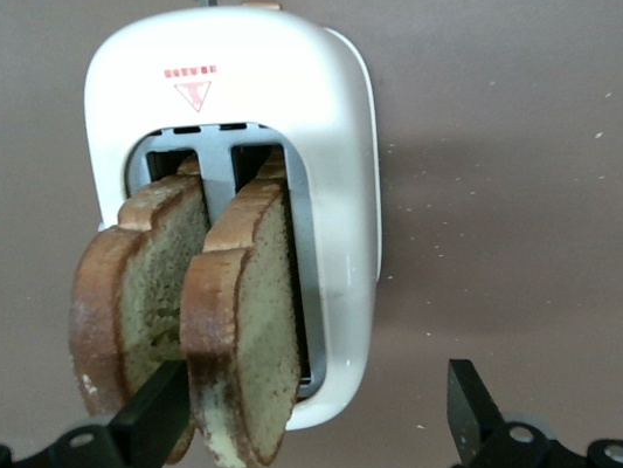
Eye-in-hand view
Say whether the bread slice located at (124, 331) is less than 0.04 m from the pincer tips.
no
